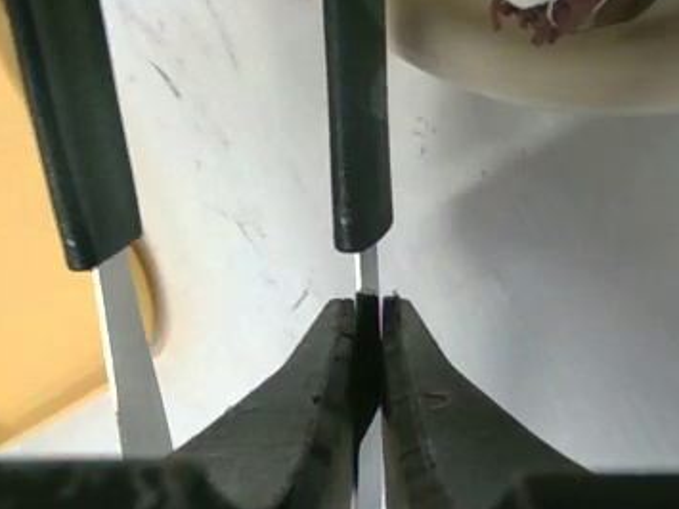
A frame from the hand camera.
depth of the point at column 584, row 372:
6.4 inches
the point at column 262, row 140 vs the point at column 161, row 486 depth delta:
6.7 inches
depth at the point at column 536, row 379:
6.8 inches
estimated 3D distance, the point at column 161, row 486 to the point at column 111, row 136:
3.6 inches
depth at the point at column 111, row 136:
4.6 inches
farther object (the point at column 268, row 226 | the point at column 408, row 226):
the point at column 268, row 226
